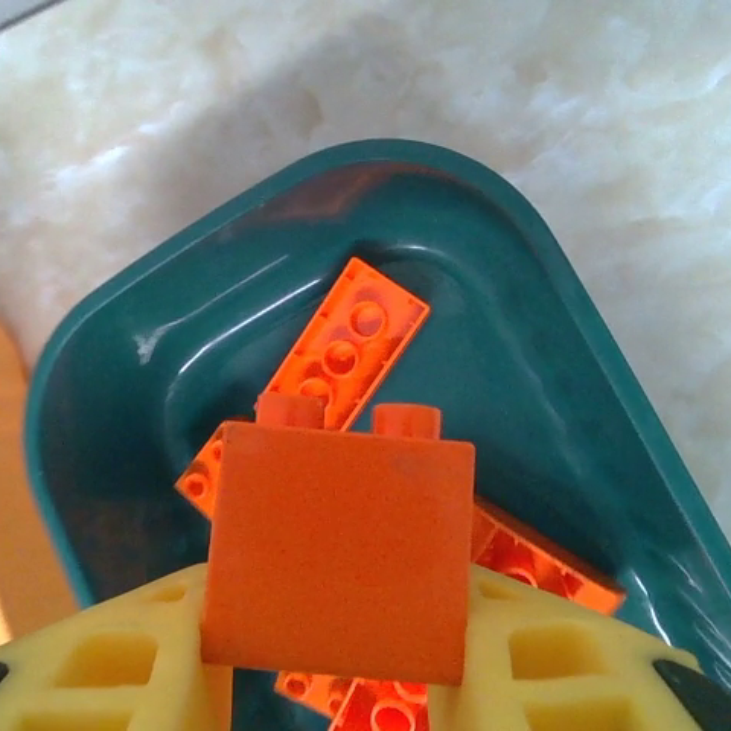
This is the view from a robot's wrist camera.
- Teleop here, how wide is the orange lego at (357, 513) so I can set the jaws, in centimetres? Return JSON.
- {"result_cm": 3.1}
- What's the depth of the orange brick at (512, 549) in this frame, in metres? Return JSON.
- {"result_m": 0.186}
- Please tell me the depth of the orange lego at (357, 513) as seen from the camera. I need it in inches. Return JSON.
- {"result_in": 2.9}
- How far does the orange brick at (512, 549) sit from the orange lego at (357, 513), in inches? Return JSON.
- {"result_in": 5.2}
